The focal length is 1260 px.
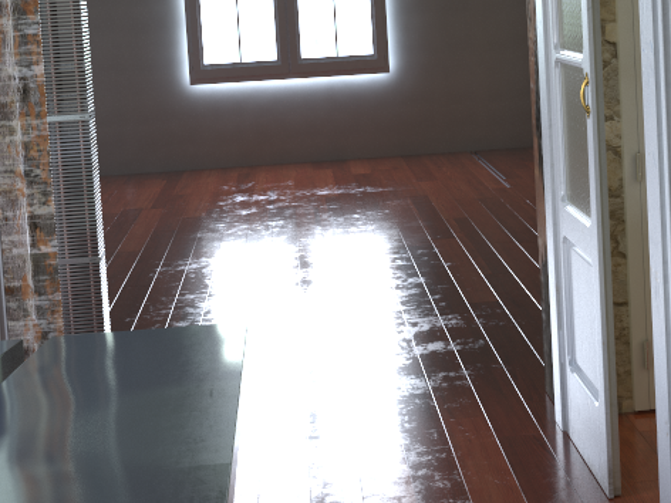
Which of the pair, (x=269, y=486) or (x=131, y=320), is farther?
(x=131, y=320)

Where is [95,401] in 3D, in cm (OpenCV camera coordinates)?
(-44, 27, 243)

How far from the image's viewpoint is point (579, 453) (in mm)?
3775

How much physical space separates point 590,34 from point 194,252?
160 inches

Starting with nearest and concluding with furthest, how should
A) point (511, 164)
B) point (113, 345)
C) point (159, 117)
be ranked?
1. point (113, 345)
2. point (511, 164)
3. point (159, 117)

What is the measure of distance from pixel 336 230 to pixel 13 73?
3.95m

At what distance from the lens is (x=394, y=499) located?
3.56 metres

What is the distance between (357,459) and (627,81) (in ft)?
4.62

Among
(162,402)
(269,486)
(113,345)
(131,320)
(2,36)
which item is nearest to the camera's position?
(162,402)

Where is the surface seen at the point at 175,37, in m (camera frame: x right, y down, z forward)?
(-1.27, -1.69, 9.89)

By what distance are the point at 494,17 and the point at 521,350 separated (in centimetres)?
566

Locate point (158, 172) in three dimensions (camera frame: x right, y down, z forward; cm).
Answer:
(-140, -63, 1008)

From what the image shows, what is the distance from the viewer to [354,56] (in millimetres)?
9871

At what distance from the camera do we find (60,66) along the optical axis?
11.2 ft

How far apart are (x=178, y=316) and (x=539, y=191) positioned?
6.87ft

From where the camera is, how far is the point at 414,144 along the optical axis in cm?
1015

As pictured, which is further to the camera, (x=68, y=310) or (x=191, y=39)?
(x=191, y=39)

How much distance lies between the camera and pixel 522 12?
32.7 ft

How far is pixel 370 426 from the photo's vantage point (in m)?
4.12

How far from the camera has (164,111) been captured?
10.0 m

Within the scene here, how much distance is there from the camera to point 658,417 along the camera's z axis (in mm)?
2832

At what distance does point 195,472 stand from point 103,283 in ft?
5.28

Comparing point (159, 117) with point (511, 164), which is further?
point (159, 117)
